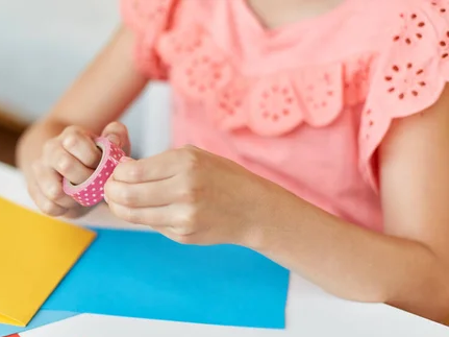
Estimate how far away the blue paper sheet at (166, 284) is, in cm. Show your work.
Edges: (70, 270), (288, 289)
Real size ≈ 20.9 cm
Size in pixels = √((288 − 70)² + (289 − 270)²) = 219 px
Focal length ≈ 770 px
Depth = focal length × real size ÷ size in pixels = 770 × 20.9 ÷ 219 = 73.5 cm
